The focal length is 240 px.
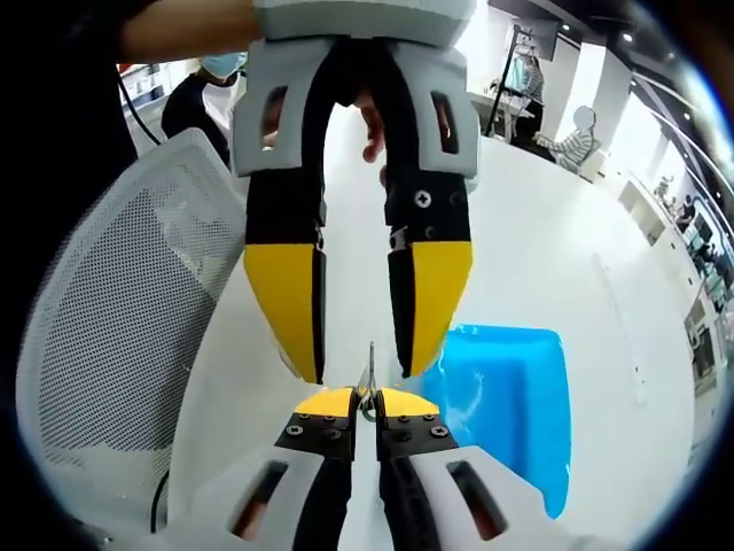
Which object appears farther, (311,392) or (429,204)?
(311,392)

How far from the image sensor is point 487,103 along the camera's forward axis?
1414mm

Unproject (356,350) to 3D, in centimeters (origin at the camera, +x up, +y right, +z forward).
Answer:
(-6.0, -1.1, 20.2)

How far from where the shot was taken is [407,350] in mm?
78

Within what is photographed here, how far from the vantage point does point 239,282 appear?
23.5cm

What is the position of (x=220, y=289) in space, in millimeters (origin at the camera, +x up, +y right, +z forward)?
(-11, -177, 253)

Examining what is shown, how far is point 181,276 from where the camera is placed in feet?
0.673

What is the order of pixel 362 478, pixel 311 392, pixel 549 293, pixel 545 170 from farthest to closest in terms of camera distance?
pixel 545 170 > pixel 549 293 > pixel 311 392 > pixel 362 478

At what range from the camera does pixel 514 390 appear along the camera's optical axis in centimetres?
17.9

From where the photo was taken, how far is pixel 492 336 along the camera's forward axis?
0.165 meters

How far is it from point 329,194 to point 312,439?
320mm

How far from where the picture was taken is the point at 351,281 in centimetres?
24.4

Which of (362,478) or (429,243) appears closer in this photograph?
(429,243)

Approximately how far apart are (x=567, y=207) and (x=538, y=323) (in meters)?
0.377

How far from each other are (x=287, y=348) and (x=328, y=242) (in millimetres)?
213

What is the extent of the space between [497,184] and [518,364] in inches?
13.97

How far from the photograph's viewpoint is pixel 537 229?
328 mm
